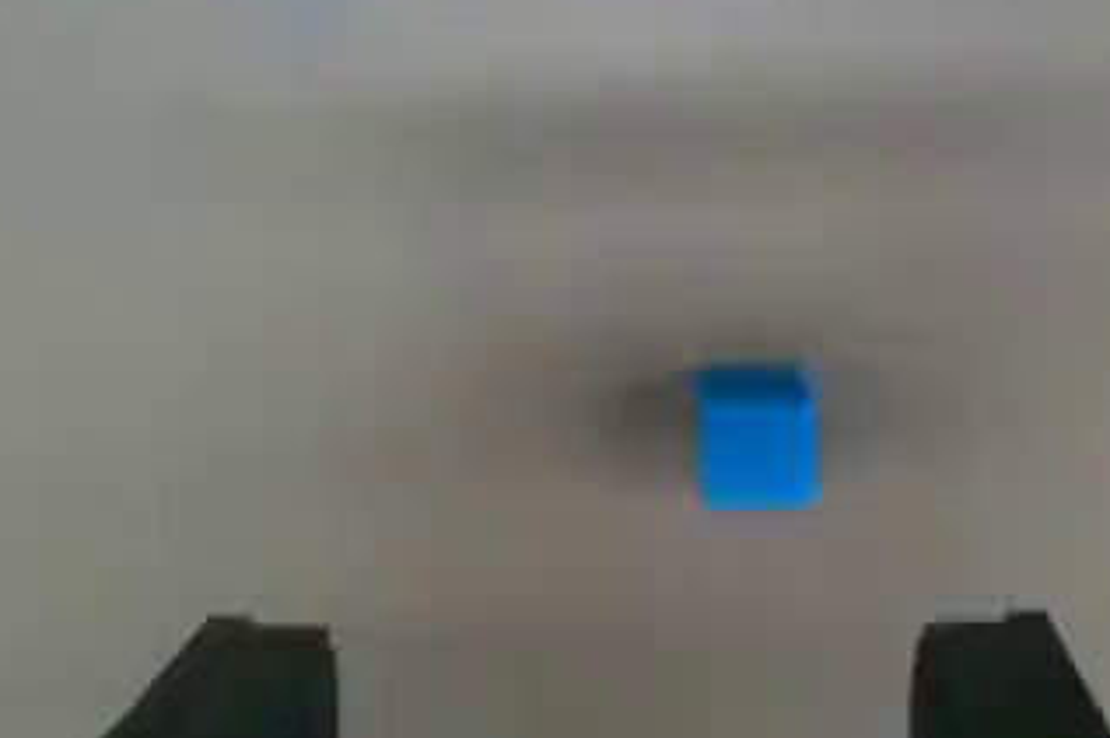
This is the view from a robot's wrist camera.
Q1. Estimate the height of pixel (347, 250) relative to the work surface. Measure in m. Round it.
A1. 0.00

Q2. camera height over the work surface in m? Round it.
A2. 0.43

